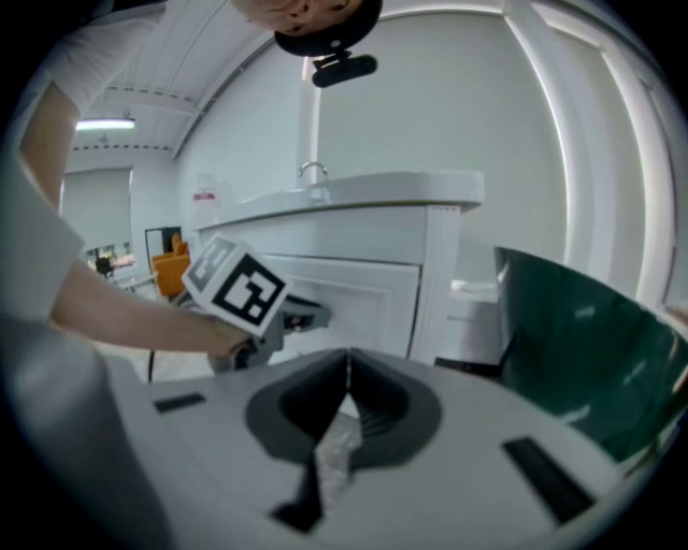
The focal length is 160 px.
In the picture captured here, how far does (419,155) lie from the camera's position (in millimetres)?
706

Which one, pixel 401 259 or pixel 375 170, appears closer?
pixel 401 259

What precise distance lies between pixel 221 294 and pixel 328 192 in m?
0.235

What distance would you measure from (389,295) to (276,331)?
15.0 cm

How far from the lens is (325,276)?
0.258 m

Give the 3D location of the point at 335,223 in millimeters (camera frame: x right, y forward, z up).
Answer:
(-22, 288, 85)

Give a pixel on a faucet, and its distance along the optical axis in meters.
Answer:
(313, 163), 0.673 meters

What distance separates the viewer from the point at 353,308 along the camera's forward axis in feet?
0.838

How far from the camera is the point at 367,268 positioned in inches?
8.70

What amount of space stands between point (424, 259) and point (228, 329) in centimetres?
27.1

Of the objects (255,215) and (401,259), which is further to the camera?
(255,215)

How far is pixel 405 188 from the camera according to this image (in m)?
0.220

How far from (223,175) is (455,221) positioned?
188.2 centimetres

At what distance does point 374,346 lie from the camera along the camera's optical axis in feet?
0.849

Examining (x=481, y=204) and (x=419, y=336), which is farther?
(x=419, y=336)

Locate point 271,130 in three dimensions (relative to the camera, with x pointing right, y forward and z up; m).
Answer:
(-0.531, 0.853, 0.971)

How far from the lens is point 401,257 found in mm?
254

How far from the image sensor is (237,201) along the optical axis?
3.782ft
